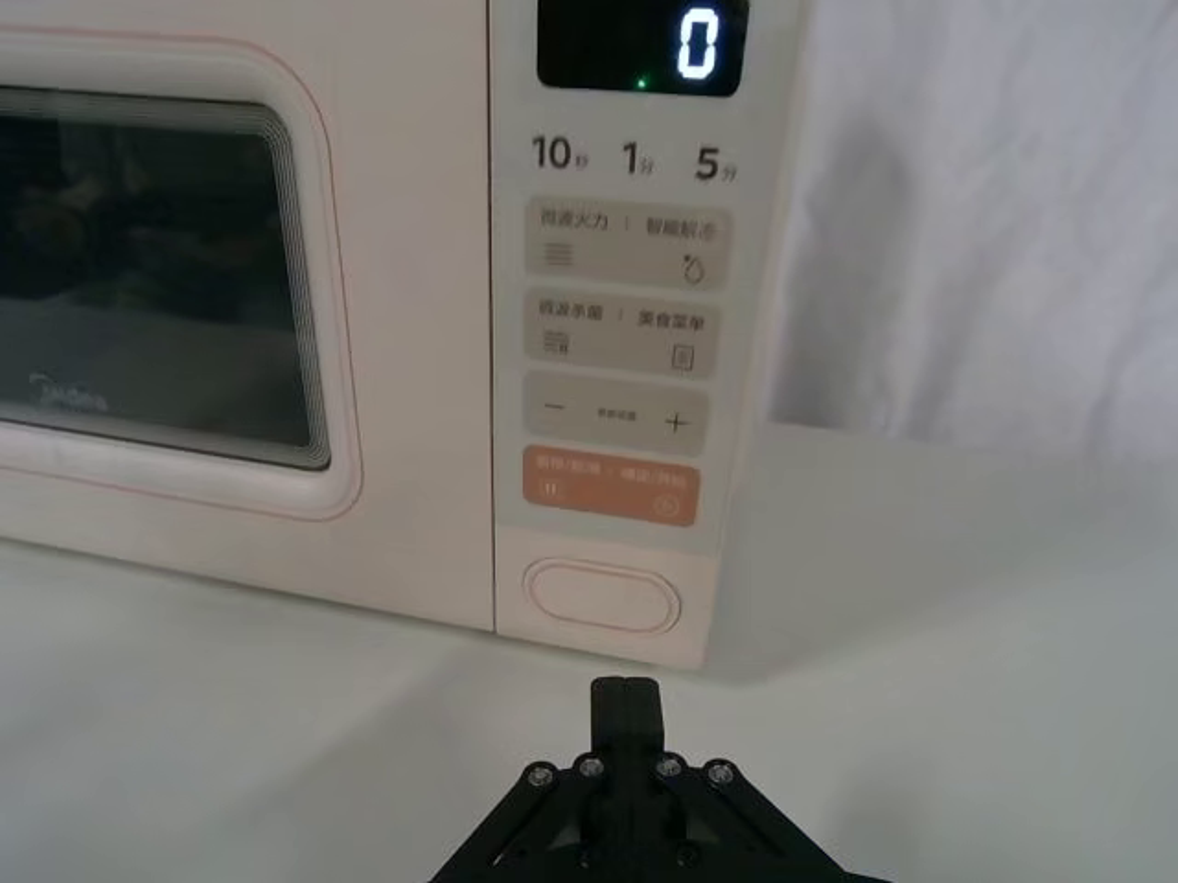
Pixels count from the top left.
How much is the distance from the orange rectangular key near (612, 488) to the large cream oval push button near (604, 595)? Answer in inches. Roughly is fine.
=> 2 inches
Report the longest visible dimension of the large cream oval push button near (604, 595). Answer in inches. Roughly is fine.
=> 2 inches
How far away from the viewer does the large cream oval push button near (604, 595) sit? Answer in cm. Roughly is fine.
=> 26 centimeters
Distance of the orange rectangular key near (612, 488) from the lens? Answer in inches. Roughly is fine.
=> 10 inches
